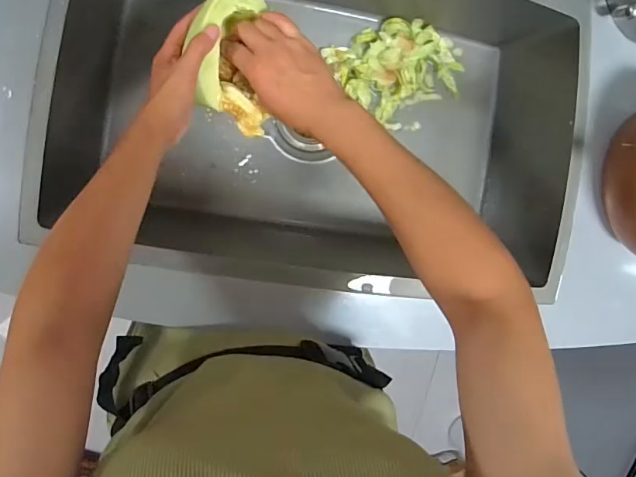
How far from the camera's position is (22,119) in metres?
0.43

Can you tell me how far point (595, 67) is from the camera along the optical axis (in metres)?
0.54

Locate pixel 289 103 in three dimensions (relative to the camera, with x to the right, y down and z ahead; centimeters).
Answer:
(-2.4, -12.0, 41.2)

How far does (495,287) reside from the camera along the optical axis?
328 mm

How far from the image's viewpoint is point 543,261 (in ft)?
1.93

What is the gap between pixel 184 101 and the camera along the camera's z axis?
41.1 cm

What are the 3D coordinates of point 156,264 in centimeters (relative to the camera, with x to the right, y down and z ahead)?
(-17.4, 3.1, 50.0)

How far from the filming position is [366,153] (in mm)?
392

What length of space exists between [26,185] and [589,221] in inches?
27.69

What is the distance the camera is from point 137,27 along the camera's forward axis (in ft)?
2.31

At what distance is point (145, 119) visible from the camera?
39.1 cm

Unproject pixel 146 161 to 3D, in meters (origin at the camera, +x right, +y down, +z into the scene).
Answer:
(-0.150, -0.066, 0.394)

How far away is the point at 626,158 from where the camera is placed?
19.63 inches

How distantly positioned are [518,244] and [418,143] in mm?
221
